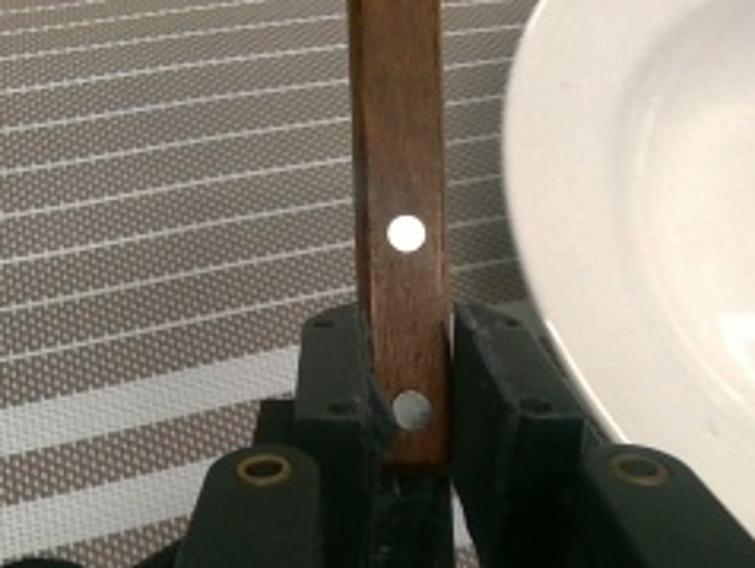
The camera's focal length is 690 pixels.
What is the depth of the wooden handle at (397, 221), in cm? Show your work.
Physical span ≈ 1.2 cm
Opposite edges: (357, 223), (443, 220)
Span in the image = sqrt((443 - 357)^2 + (223 - 220)^2) = 86 px
Distance from the camera = focal length * physical span / span in the image = 690 * 1.2 / 86 = 9.6 cm
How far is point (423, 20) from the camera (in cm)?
10.1
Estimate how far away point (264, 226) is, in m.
0.184
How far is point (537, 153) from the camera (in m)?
0.159
